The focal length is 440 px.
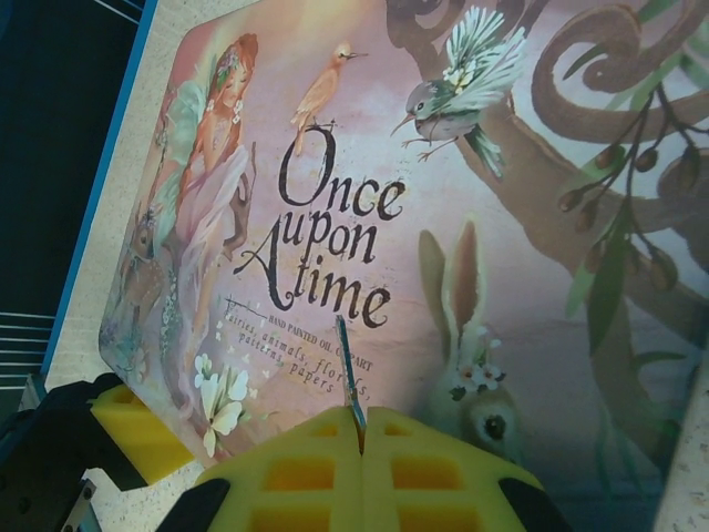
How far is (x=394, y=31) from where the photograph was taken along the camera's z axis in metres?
0.123

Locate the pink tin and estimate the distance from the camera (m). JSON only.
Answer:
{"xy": [532, 222], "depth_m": 0.088}

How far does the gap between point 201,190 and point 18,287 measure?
0.566m

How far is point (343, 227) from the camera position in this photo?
12.5 cm

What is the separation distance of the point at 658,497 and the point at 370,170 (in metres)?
0.094

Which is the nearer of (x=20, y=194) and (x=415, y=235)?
(x=415, y=235)

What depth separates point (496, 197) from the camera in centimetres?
9.4

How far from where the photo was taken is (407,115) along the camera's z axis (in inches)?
4.53

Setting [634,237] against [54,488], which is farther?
[54,488]

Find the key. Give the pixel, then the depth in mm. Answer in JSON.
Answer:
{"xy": [346, 361], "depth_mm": 113}

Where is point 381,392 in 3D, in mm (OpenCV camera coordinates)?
(6, 29, 104)

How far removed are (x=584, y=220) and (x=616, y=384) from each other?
0.098 feet

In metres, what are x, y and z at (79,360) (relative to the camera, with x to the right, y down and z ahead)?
(-0.321, 0.105, 0.497)

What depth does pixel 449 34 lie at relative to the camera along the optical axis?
109 millimetres

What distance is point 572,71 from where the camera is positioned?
3.43 inches

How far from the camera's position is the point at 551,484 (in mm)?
78

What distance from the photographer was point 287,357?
13.1 cm

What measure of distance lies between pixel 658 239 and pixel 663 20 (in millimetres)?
40

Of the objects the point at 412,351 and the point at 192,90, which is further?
the point at 192,90
